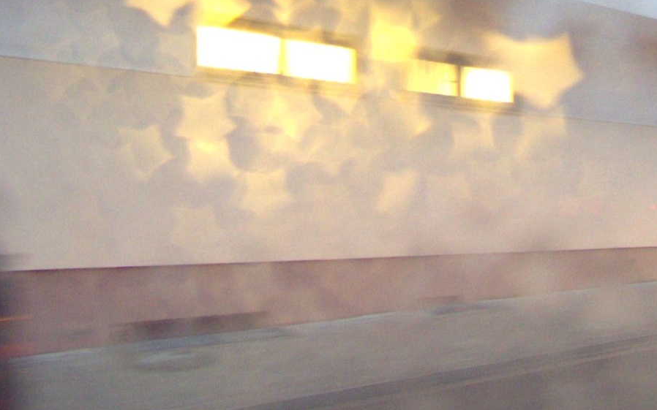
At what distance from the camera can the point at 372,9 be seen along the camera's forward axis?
858 centimetres

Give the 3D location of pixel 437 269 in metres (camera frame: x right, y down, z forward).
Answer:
(1.38, 0.78, 9.23)

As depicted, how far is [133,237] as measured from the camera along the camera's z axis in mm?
6983

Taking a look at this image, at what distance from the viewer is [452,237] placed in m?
9.30

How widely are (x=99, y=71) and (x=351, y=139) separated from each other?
3.00 meters

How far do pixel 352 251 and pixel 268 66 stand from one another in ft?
7.50

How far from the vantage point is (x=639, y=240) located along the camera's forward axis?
38.1 ft

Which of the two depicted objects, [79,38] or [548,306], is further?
[548,306]

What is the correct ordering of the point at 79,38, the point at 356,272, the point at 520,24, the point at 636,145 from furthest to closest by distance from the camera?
1. the point at 636,145
2. the point at 520,24
3. the point at 356,272
4. the point at 79,38

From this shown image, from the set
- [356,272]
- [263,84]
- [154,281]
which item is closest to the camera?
[154,281]

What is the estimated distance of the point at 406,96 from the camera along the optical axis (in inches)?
349

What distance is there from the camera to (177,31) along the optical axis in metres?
7.22

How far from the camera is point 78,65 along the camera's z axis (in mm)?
6643

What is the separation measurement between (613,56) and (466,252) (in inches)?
165

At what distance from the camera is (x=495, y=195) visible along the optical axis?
978 centimetres

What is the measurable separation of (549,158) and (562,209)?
0.76m

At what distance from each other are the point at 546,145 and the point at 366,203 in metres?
3.26

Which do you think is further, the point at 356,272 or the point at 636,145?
the point at 636,145

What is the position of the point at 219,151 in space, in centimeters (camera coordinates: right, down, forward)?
(-114, -54, 749)

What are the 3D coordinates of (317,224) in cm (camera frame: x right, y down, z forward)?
(-13, 21, 819)

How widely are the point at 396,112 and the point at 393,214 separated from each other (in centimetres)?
120

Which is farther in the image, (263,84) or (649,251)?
(649,251)

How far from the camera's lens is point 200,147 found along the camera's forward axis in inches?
290
